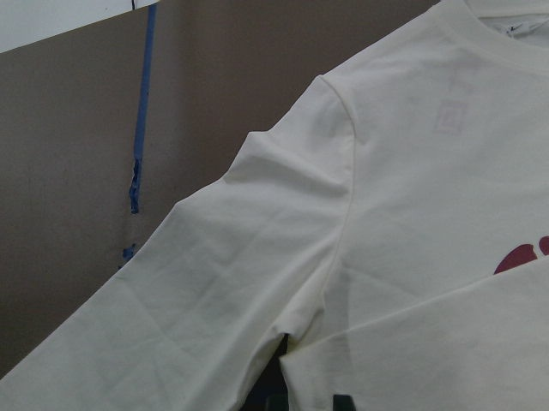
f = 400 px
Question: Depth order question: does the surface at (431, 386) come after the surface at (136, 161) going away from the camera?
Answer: no

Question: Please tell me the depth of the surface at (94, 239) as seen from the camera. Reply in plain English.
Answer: It's roughly 339 millimeters from the lens.

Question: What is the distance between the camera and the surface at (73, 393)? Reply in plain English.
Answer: Its depth is about 288 millimeters.

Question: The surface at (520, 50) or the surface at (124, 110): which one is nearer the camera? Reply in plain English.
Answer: Going with the surface at (520, 50).

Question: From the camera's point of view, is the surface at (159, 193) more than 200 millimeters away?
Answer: yes

